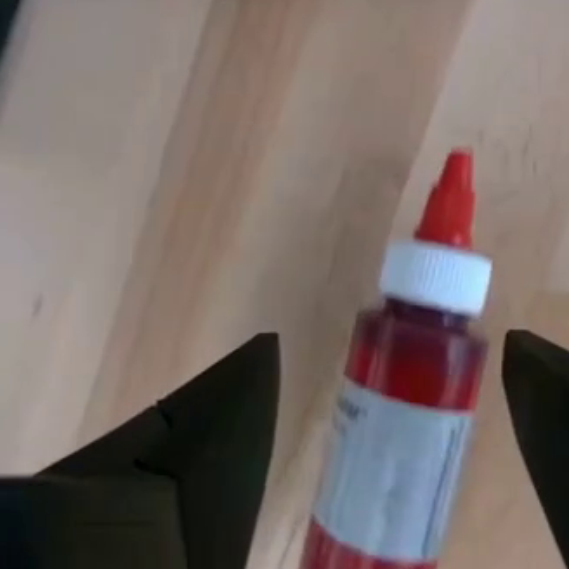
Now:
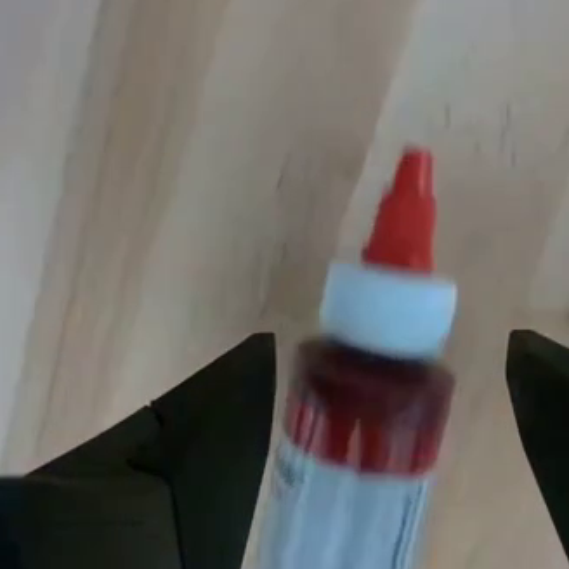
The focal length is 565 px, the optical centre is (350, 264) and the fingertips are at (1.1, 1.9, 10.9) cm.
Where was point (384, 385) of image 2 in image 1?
[434, 336]
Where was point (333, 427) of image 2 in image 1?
[392, 370]
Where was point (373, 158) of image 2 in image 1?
[419, 166]
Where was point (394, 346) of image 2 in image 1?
[442, 304]
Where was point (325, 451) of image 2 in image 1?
[385, 390]
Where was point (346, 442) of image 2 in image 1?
[403, 381]
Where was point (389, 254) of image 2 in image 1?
[437, 233]
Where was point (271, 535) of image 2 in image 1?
[334, 465]
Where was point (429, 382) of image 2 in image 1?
[470, 336]
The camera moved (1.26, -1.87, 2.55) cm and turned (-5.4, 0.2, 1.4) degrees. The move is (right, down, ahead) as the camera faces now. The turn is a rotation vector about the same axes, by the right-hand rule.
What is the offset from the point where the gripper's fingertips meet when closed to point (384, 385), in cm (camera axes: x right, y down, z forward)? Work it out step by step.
Same point in image 1: (434, 336)
Lens distortion: small
Corrected for the turn = (434, 336) rotated by (5.4, -0.2, -1.4) degrees = (432, 280)
Shift in y = 280 - 385 = -105 px
Pixels from centre = 280 - 264 = 16 px
Depth = (focal length × move down - pixels from centre × move ahead) / shift = (565 × (-1.87) - 16 × 2.55) / (-105) = (-1056.55 - 40.8) / (-105) = -1097.35 / (-105) = 10.5 cm
Right of the camera = (x - centre x) × depth / focal length = (384 - 350) × 10.5 / 565 = 0.6 cm
Down from the camera = (y - centre y) × depth / focal length = (385 - 264) × 10.5 / 565 = 2.2 cm
From the fingertips = (right, down, depth) - fingertips = (0.6, 2.2, 10.5) - (1.1, 1.9, 10.9) = (-0.5, 0.3, -0.4) cm
Between the fingers? yes
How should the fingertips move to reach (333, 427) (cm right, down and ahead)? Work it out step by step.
Same point in image 1: (392, 370)
Lens distortion: small
Corrected for the turn = (392, 370) rotated by (5.4, -0.2, -1.4) degrees = (391, 315)
Shift in y = 315 - 427 = -112 px
Pixels from centre = 315 - 264 = 51 px
Depth = (focal length × move down - pixels from centre × move ahead) / shift = (565 × (-1.87) - 51 × 2.55) / (-112) = (-1056.55 - 130.05) / (-112) = -1186.6 / (-112) = 10.6 cm
Right of the camera = (x - centre x) × depth / focal length = (333 - 350) × 10.6 / 565 = -0.3 cm
Down from the camera = (y - centre y) × depth / focal length = (427 - 264) × 10.6 / 565 = 3.1 cm
From the fingertips = (right, down, depth) - fingertips = (-0.3, 3.1, 10.6) - (1.1, 1.9, 10.9) = (-1.4, 1.2, -0.3) cm
Between the fingers? maybe
